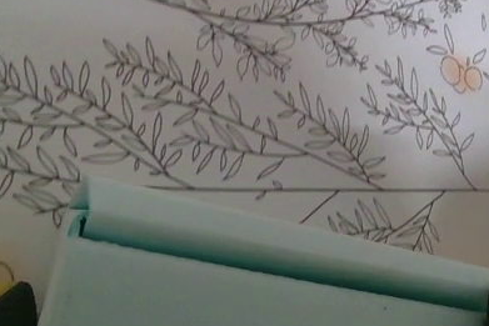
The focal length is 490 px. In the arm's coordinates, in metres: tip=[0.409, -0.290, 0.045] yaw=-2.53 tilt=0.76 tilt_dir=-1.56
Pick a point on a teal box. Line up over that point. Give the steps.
Teal box: at (190, 311)
Spot straight below the gripper: (266, 303)
Offset right in the image ≈ -0.019 m
Offset up in the image ≈ 0.002 m
Image right, in the arm's axes = (cos(yaw), sin(yaw)) = (cos(-2.53), sin(-2.53)) = (-0.819, -0.574)
Image up, in the arm's axes = (-sin(yaw), cos(yaw)) = (0.574, -0.819)
Move = offset right * image right + offset up * image up = -0.019 * (-0.819, -0.574) + 0.002 * (0.574, -0.819) = (0.017, 0.009) m
Target = tip + move = (0.409, -0.290) + (0.017, 0.009) = (0.426, -0.281) m
Distance to move = sqrt(0.017^2 + 0.009^2) = 0.019 m
Lined up before the move (within 0.02 m)? 0.019 < 0.02, so yes
